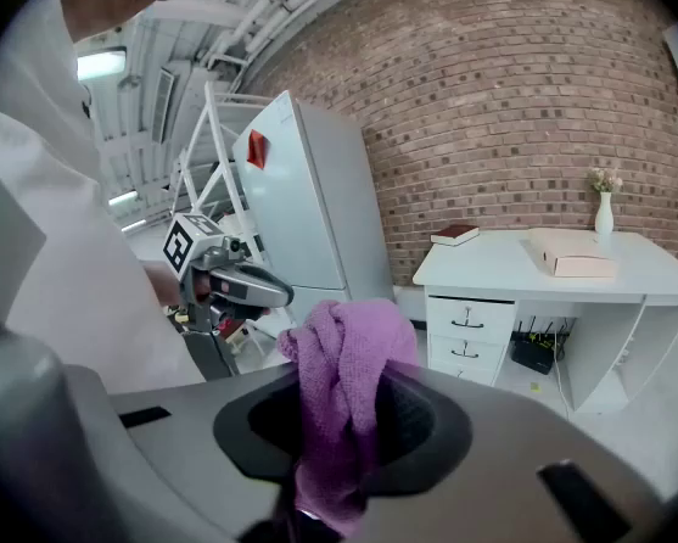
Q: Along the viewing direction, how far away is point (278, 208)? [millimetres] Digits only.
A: 853
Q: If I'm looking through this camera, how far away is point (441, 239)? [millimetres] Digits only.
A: 840
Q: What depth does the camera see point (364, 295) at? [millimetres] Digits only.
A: 1026
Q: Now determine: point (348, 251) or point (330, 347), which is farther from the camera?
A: point (348, 251)
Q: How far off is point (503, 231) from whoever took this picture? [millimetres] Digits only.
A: 773
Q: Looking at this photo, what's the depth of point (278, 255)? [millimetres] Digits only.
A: 1020
